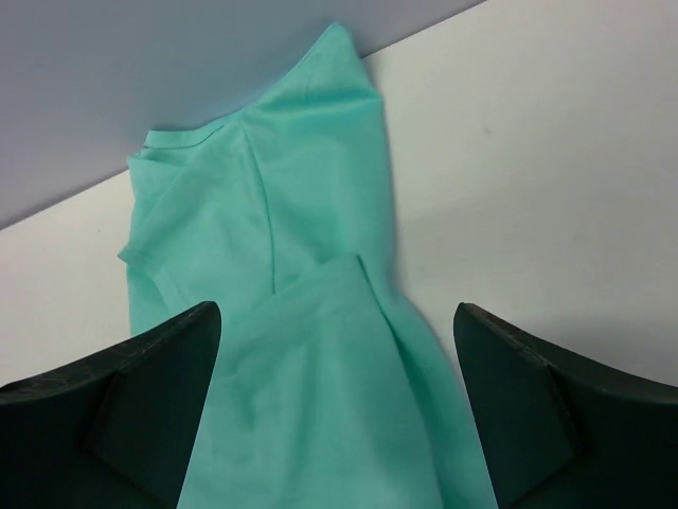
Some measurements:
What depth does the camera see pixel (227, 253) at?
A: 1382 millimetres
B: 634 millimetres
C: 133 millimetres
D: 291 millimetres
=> D
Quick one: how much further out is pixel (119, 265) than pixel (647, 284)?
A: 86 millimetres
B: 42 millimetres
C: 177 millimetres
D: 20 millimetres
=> C
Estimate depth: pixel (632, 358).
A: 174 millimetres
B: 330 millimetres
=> A
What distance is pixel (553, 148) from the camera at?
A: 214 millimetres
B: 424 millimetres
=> A
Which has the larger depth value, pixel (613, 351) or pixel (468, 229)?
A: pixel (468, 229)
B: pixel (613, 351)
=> A
